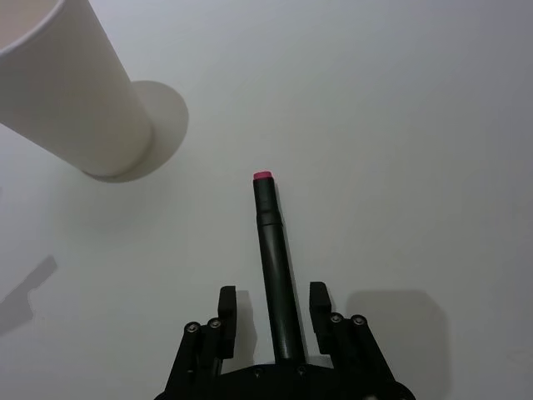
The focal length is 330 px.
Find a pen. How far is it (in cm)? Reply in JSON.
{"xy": [275, 259], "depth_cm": 18.8}
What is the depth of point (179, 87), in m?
0.27
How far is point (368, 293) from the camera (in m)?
0.20
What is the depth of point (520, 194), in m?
0.21
